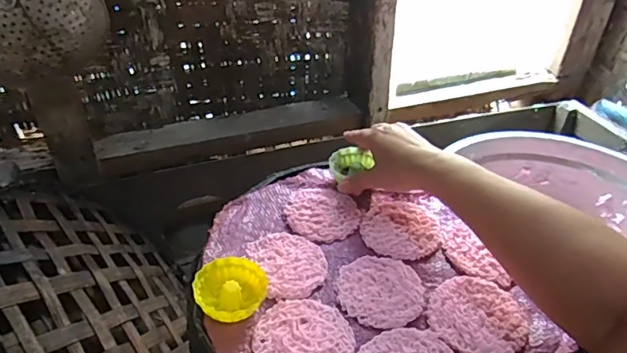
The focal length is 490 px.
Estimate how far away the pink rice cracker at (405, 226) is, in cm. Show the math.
Edges: (359, 230), (440, 230)
Actual size ~ 8.4 cm
Size in the image = 440 - 359 = 81 px
Depth = focal length * actual size / size in the image = 490 * 8.4 / 81 = 50.8 cm
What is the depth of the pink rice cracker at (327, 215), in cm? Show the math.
Edges: (283, 214), (361, 214)
Actual size ~ 8.4 cm
Size in the image = 361 - 283 = 78 px
Depth = focal length * actual size / size in the image = 490 * 8.4 / 78 = 52.8 cm
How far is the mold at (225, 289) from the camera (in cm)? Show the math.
Edges: (191, 286), (268, 286)
Actual size ~ 6.7 cm
Size in the image = 268 - 191 = 77 px
Depth = focal length * actual size / size in the image = 490 * 6.7 / 77 = 42.6 cm
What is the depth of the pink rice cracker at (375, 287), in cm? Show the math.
Edges: (336, 290), (425, 290)
Actual size ~ 8.1 cm
Size in the image = 425 - 336 = 89 px
Depth = focal length * actual size / size in the image = 490 * 8.1 / 89 = 44.6 cm
